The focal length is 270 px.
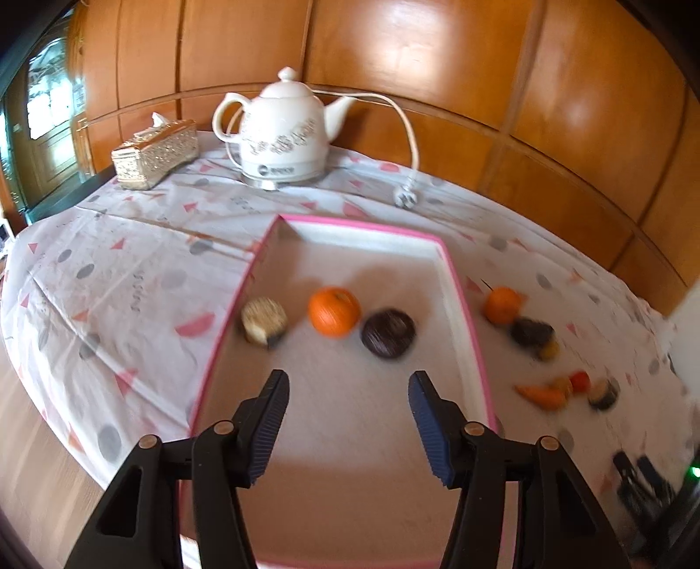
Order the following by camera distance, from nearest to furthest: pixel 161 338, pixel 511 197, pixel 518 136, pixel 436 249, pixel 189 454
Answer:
1. pixel 189 454
2. pixel 161 338
3. pixel 436 249
4. pixel 518 136
5. pixel 511 197

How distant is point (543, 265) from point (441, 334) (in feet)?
0.869

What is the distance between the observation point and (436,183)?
432 mm

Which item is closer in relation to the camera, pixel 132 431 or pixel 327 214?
pixel 132 431

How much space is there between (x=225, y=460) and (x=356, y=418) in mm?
124

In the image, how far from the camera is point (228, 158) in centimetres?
45.3

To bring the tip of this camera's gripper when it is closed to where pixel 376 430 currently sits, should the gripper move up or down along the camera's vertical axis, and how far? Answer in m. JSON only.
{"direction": "down", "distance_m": 0.050}

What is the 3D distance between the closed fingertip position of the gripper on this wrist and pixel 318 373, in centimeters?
6.7

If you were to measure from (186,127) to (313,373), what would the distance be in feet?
1.810

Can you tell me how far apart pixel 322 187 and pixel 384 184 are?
0.116 metres

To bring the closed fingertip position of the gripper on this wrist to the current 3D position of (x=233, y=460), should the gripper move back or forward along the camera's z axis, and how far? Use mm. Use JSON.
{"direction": "back", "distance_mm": 67}

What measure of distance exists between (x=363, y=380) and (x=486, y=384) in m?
0.092

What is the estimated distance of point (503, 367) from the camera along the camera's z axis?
22.2cm

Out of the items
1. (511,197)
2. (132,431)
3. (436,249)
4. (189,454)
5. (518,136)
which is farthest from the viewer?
(511,197)

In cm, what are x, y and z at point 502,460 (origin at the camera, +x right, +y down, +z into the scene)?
(4.4, 4.4, 5.7)

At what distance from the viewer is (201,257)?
263mm

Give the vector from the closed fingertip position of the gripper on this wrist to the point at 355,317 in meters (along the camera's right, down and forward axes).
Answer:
(0.006, -0.025, 0.068)

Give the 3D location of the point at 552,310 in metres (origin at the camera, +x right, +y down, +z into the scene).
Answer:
(0.291, 0.007, 0.300)

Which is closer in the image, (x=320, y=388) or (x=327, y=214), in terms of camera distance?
(x=320, y=388)

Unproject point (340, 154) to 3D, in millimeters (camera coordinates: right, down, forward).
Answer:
(-13, -284, 453)

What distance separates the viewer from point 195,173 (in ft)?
1.345

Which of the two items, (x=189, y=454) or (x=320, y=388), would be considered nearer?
(x=189, y=454)

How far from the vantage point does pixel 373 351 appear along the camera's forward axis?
197mm

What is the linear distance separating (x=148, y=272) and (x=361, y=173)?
1.269ft

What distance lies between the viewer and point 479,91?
0.304 m

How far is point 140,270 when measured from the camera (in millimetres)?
240

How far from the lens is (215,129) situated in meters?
0.344
